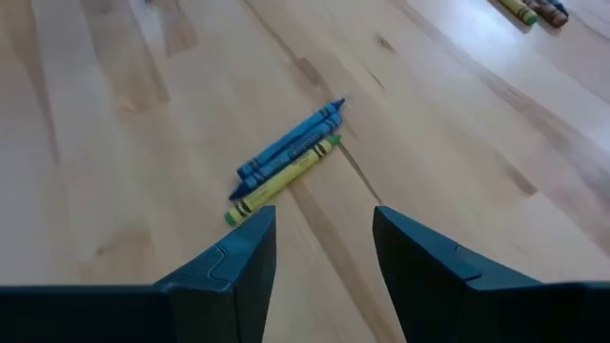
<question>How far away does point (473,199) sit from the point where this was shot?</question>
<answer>approx. 18.6 centimetres</answer>
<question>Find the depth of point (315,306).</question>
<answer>approx. 16.5 centimetres</answer>
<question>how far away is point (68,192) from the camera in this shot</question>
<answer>approx. 20.7 centimetres</answer>
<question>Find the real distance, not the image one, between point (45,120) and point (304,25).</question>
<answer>approx. 22.3 centimetres</answer>
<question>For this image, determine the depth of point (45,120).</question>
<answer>approx. 23.8 centimetres</answer>
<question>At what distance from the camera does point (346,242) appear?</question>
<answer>approx. 18.0 centimetres</answer>
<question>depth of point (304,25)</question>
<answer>approx. 26.9 centimetres</answer>
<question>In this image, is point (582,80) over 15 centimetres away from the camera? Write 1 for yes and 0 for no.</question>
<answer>1</answer>
